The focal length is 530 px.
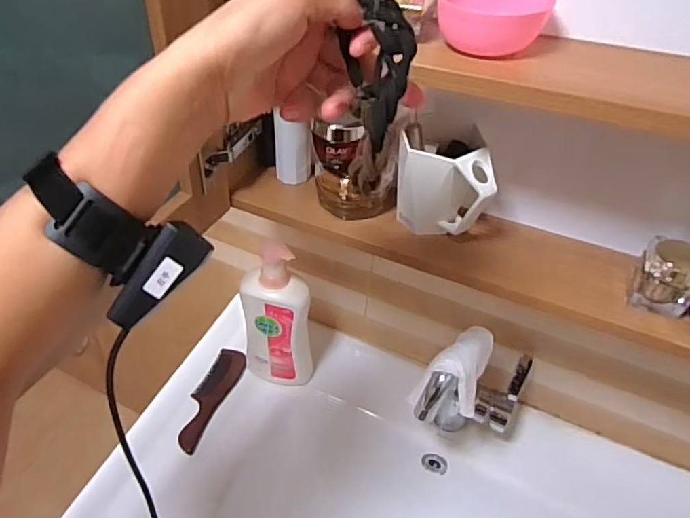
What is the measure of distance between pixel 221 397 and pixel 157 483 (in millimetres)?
159

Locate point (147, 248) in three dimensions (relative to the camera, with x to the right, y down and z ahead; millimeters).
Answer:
(-115, -6, 291)

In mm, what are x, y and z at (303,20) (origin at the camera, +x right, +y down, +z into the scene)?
(-23, -123, 274)

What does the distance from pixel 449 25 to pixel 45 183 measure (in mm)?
340

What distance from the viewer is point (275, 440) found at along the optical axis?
0.80 m

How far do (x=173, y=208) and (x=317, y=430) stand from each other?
0.48 meters

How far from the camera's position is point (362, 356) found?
2.859ft

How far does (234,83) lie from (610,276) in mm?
441

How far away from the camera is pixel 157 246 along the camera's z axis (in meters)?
0.29

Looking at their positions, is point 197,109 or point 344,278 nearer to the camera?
point 197,109

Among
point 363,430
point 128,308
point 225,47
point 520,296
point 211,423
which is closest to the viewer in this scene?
point 225,47

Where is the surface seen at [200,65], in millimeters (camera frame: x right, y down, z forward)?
(-74, -98, 261)

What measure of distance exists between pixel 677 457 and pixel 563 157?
52.4cm

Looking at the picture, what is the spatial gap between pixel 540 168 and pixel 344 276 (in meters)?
0.33

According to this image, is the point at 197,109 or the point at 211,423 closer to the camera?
the point at 197,109

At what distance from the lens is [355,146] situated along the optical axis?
0.56 metres

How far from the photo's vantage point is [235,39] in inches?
10.20

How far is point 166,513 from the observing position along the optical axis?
2.199 feet

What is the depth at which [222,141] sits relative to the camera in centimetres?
56.1

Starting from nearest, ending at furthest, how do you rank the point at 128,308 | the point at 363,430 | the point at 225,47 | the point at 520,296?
1. the point at 225,47
2. the point at 128,308
3. the point at 520,296
4. the point at 363,430

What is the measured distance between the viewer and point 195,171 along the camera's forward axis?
539 mm

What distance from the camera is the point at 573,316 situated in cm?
53.0

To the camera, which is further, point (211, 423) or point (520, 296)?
point (211, 423)
